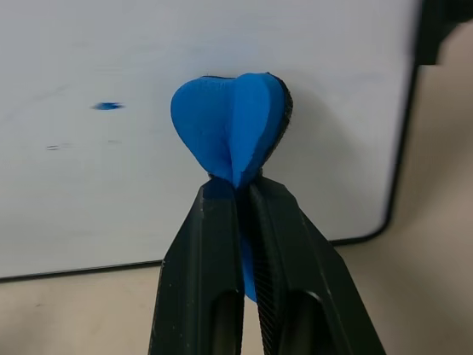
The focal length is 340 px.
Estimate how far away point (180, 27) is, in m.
0.10
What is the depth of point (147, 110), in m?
0.11
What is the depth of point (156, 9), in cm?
9.1
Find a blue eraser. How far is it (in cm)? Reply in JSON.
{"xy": [229, 119], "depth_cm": 9.5}
